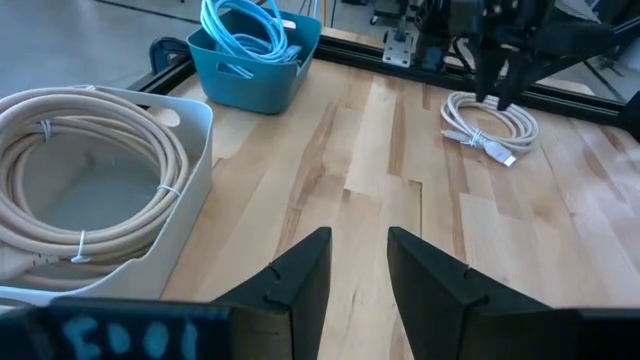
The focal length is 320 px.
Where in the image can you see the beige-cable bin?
[195, 141]

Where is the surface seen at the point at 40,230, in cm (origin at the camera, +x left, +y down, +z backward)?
(18.6, 3.1, -21.1)

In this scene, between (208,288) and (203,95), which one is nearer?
(208,288)

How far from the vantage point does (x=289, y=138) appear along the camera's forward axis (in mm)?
412

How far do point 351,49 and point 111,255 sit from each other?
0.532 meters

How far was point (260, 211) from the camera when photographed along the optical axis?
0.321 metres

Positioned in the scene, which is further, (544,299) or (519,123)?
(519,123)

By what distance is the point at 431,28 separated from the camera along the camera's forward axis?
52.9 cm

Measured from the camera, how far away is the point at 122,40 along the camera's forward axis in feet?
8.451

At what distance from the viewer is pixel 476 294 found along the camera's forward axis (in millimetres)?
61

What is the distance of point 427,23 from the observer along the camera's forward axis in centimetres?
52.3

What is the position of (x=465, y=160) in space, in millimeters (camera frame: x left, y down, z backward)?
(-188, -31, -426)

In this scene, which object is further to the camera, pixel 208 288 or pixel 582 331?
pixel 208 288

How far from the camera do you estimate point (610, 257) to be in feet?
1.098

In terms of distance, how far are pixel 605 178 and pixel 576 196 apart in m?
0.082

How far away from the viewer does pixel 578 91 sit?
63.1cm

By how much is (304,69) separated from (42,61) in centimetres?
263.6

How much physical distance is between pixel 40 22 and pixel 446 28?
3.366m
